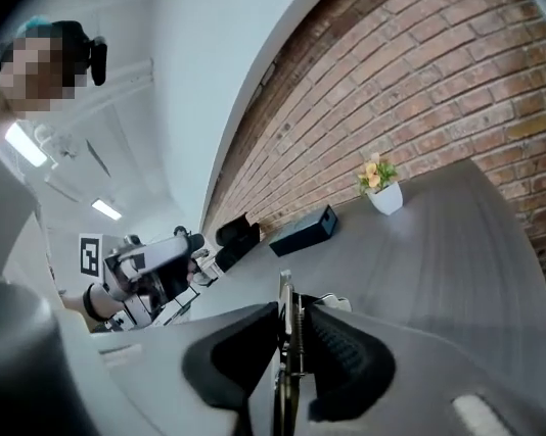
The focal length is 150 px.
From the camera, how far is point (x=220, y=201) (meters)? approx. 1.865 metres
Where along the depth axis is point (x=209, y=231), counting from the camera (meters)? approx. 3.539 metres
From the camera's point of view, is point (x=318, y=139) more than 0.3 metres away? yes
